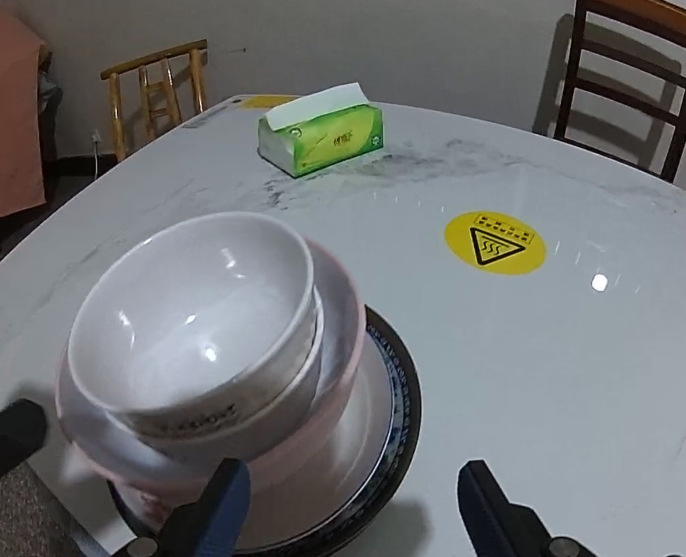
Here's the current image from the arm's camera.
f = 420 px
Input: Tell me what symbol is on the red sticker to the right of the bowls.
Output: That sticker is yellow, not red; it shows a triangle with wavy lines.
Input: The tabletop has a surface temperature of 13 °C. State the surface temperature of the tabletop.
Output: 13 °C
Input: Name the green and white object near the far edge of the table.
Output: It is a pack of tissues with one tissue sticking out of the top.
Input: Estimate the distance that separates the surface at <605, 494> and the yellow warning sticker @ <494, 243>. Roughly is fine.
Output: 24 centimeters
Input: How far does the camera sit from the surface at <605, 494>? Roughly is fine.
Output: 19 centimeters
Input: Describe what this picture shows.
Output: A stack of bowls sits on a dark-rimmed plate on a pale marbled table, with a green tissue pack, a yellow warning sticker and chairs beyond.
